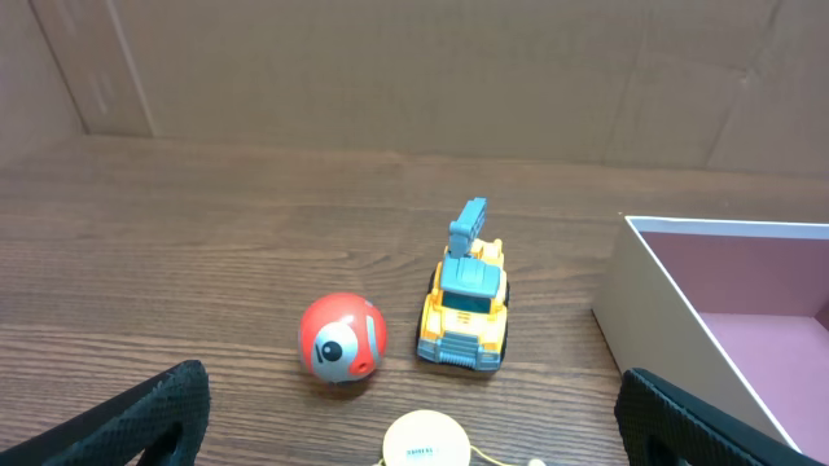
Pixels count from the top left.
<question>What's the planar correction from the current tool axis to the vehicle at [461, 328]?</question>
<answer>Right 3.0 centimetres, down 10.4 centimetres</answer>
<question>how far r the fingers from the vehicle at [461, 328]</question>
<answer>Roughly 18.4 centimetres</answer>
